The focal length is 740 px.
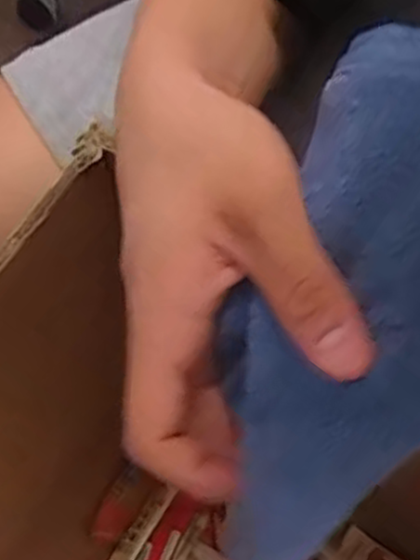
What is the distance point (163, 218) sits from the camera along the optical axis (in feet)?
0.794

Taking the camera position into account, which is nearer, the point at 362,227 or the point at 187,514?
the point at 362,227

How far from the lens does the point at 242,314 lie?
0.249 meters

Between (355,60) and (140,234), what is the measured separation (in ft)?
0.278

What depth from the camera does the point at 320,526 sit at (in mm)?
226

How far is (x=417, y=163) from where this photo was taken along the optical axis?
223 mm

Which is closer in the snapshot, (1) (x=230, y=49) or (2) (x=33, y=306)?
(1) (x=230, y=49)

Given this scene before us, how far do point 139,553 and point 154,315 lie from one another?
415 millimetres

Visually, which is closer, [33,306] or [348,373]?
[348,373]

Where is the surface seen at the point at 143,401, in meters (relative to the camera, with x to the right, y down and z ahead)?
(-0.021, 0.039, 0.236)

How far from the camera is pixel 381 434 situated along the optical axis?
0.229 meters

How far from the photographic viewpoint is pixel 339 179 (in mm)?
235

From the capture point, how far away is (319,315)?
9.07 inches

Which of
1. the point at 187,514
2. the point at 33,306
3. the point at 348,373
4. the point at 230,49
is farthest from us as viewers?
the point at 187,514

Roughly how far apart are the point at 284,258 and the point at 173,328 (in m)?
0.041

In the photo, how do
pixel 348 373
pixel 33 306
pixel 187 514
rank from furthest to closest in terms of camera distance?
1. pixel 187 514
2. pixel 33 306
3. pixel 348 373

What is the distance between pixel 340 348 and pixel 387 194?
0.154 ft

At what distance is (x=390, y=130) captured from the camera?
227mm

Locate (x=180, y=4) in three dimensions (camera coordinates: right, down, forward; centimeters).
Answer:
(-1.1, -10.0, 30.0)

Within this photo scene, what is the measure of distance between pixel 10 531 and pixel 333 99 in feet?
1.005

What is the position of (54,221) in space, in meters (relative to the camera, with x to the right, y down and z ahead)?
(-0.064, -0.023, 0.317)

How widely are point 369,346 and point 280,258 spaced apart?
0.127ft

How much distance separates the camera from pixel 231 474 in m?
0.240
